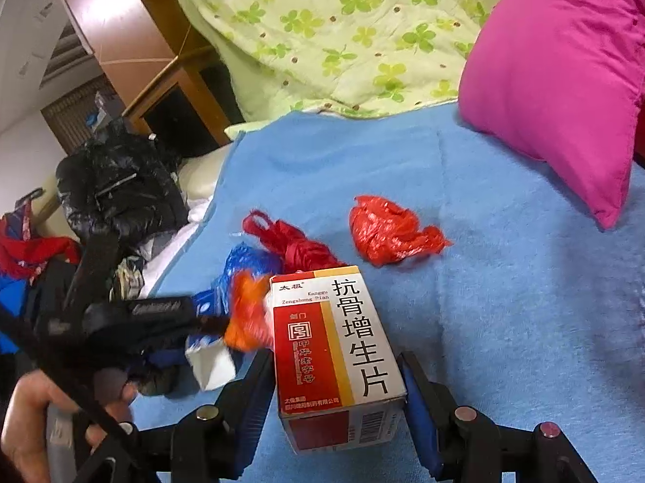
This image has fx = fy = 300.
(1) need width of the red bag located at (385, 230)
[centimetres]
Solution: 5.5 cm.
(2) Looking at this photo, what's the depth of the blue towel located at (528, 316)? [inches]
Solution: 7.3 in.
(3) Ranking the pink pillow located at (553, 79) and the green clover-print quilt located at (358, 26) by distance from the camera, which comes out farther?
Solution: The green clover-print quilt.
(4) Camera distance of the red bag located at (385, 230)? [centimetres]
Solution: 25.4 cm.
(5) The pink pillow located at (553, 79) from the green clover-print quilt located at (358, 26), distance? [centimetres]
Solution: 74.2 cm.
